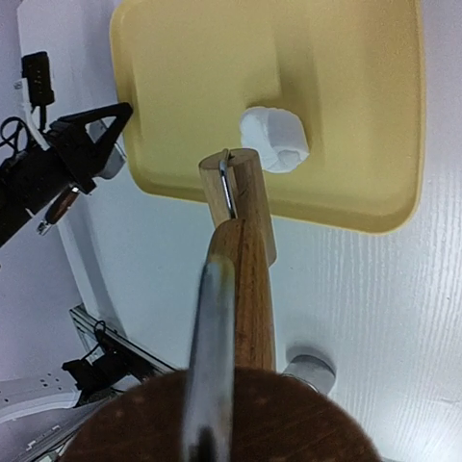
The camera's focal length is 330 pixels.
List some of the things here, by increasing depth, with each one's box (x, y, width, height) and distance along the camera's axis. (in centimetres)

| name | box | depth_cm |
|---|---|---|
| yellow tray | [111, 0, 313, 233] | 19.6 |
| white cloth roll | [240, 107, 69, 66] | 22.9 |
| silver metal cylinder | [282, 354, 54, 42] | 30.6 |

